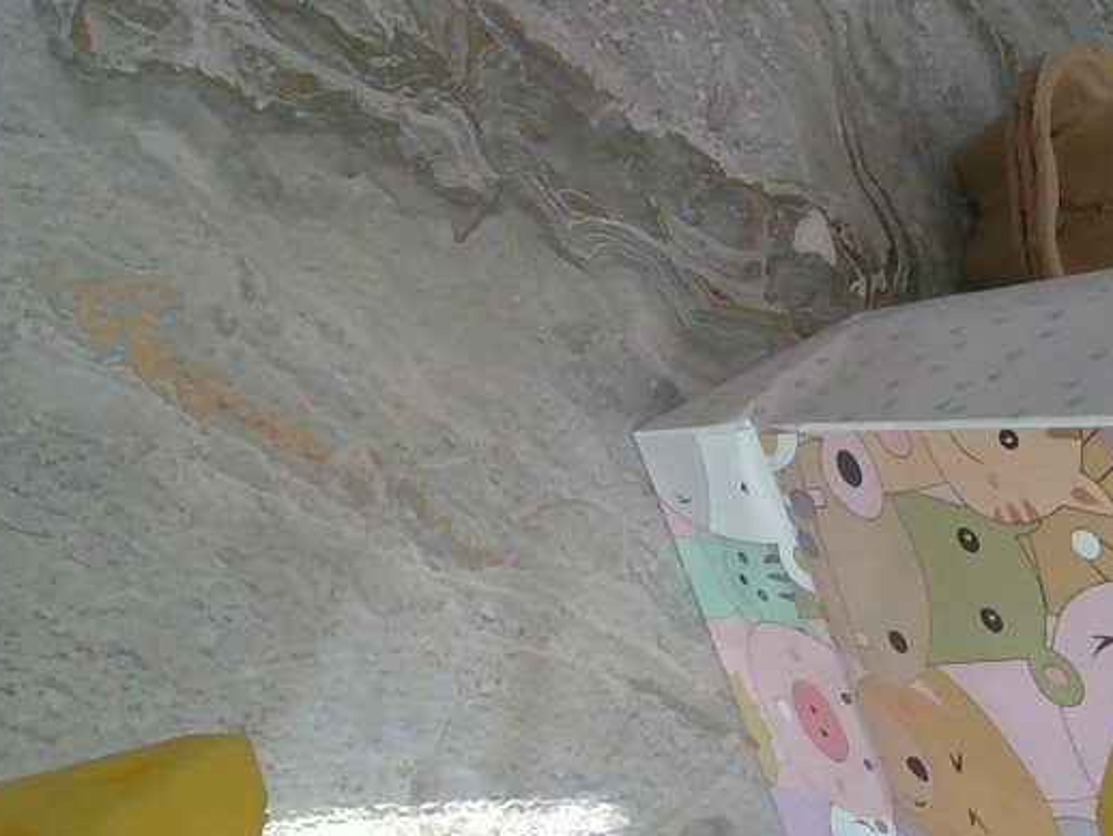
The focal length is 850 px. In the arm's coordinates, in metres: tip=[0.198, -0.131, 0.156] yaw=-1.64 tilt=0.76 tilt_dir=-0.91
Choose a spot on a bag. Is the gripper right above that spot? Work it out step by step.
Bag: pixel (1047, 658)
Spot straight below the gripper: (344, 621)
Error right in the image ≈ 0.105 m
Error up in the image ≈ -0.002 m
Image right, in the arm's axes = (cos(yaw), sin(yaw)) = (cos(-1.64), sin(-1.64)) = (-0.069, -0.998)
Image up, in the arm's axes = (-sin(yaw), cos(yaw)) = (0.998, -0.069)
Move = error right * image right + error up * image up = 0.105 * (-0.069, -0.998) + (-0.002) * (0.998, -0.069) = (-0.009, -0.105) m
Goal = tip + move = (0.198, -0.131) + (-0.009, -0.105) = (0.189, -0.236) m
Distance to move = sqrt((-0.009)^2 + (-0.105)^2) = 0.105 m
Lined up (within 0.02 m)? 0.105 >= 0.02, so no
